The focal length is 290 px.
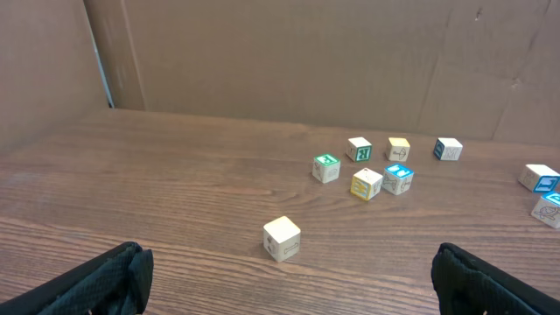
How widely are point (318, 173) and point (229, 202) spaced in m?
0.14

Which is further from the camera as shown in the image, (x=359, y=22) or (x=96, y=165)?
(x=359, y=22)

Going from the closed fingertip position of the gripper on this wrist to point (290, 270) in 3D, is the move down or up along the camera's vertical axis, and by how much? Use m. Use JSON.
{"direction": "down", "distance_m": 0.081}

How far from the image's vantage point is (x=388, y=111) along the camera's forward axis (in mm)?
588

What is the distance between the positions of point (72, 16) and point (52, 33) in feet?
0.21

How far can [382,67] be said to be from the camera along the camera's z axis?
55.0cm

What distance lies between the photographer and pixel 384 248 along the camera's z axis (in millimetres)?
319

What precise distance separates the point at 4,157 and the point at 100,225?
29.4 centimetres

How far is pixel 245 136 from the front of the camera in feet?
1.86

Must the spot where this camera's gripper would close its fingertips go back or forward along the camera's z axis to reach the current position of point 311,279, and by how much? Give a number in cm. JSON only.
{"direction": "forward", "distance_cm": 18.8}

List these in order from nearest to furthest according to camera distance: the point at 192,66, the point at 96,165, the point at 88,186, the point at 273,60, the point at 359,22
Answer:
the point at 88,186 → the point at 96,165 → the point at 359,22 → the point at 273,60 → the point at 192,66

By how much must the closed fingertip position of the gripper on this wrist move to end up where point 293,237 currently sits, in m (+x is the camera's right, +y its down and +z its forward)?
(0.014, 0.047, 0.198)

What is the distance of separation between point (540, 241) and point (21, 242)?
599mm

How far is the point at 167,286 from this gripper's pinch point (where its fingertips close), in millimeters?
227

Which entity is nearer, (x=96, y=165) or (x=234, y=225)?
(x=234, y=225)

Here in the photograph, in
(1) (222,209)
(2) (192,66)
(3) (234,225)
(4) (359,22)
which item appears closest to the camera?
(3) (234,225)

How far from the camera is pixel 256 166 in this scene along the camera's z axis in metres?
0.47

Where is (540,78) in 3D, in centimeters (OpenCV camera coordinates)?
(46.5, -14.5, 50.6)

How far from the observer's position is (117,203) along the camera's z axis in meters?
0.38

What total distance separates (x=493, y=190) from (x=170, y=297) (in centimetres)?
45.9

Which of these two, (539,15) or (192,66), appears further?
(192,66)

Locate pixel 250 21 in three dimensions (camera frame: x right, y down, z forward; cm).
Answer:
(-6.1, -27.4, 56.4)

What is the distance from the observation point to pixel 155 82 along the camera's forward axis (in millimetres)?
672

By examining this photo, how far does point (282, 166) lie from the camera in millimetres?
468

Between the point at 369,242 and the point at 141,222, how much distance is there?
275 mm

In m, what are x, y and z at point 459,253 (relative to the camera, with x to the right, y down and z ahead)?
(0.052, 0.028, 0.082)

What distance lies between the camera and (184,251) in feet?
1.02
